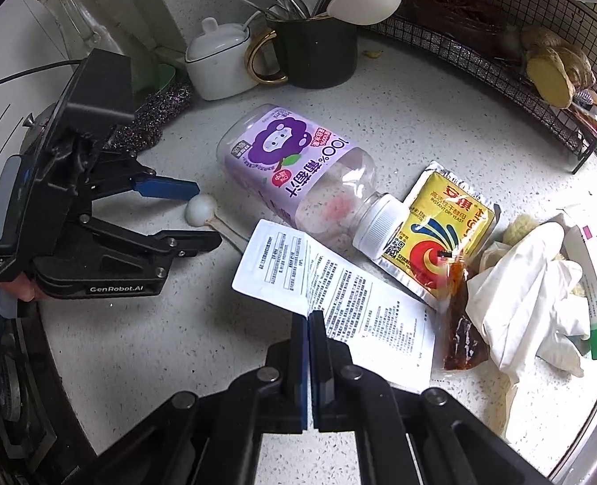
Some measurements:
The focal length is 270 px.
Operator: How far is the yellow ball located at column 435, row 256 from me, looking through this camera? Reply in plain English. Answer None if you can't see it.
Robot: None
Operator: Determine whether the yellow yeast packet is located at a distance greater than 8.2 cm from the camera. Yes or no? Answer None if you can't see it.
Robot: yes
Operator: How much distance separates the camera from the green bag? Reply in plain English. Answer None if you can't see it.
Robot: None
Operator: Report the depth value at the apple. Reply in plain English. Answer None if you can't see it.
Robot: None
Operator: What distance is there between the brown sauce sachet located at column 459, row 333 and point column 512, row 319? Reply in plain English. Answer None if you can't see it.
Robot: Approximately 3.9 cm.
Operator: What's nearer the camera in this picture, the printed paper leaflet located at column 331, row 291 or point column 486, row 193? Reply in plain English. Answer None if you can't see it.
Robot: The closer one is the printed paper leaflet located at column 331, row 291.
